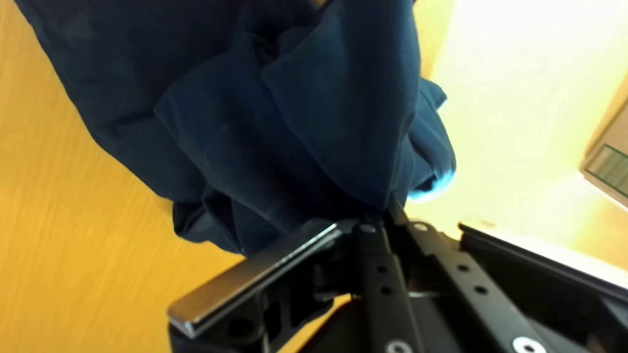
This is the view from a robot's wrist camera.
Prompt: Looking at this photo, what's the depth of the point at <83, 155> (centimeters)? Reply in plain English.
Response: In camera coordinates, the point at <83, 155> has a depth of 27 cm.

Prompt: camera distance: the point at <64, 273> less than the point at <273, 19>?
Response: No

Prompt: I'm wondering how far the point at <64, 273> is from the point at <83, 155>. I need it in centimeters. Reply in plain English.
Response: The distance separating the point at <83, 155> and the point at <64, 273> is roughly 13 cm.

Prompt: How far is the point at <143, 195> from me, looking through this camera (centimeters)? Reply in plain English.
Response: Judging by eye, the point at <143, 195> is 30 cm from the camera.

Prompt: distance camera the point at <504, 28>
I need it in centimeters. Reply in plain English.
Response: Judging by eye, the point at <504, 28> is 30 cm from the camera.

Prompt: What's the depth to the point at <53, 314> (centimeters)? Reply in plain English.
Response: From where the picture was taken, the point at <53, 314> is about 35 cm away.

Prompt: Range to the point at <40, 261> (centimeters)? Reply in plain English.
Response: From the viewpoint of this photo, the point at <40, 261> is 31 cm away.

